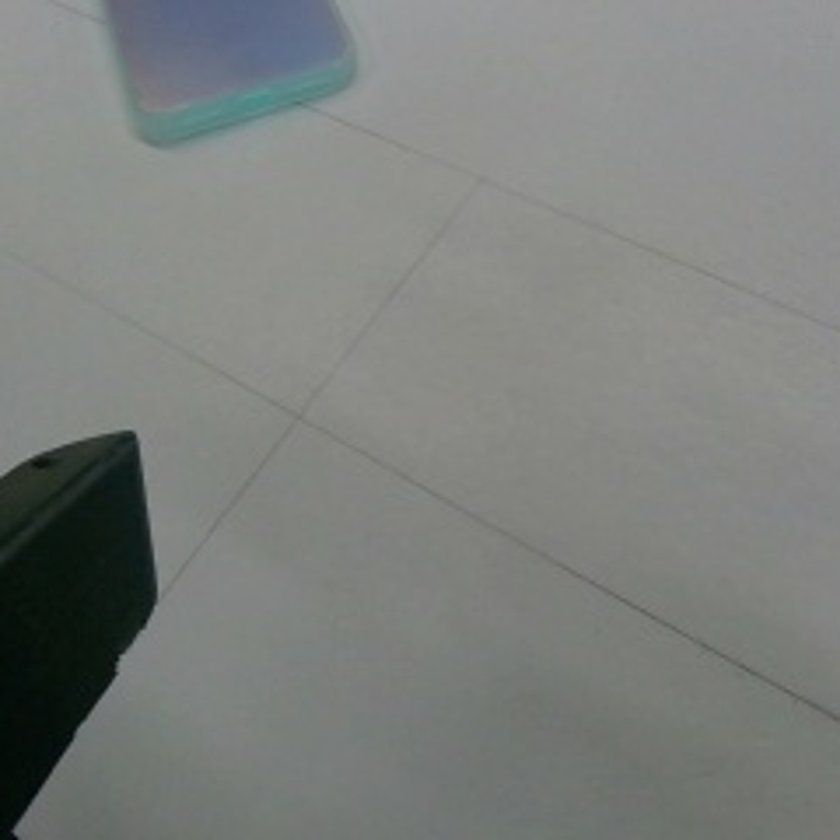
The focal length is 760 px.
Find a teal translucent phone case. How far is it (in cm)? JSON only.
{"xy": [225, 61], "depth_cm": 25.1}
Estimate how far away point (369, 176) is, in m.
0.234
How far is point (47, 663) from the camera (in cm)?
6.9
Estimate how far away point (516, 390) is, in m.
0.199
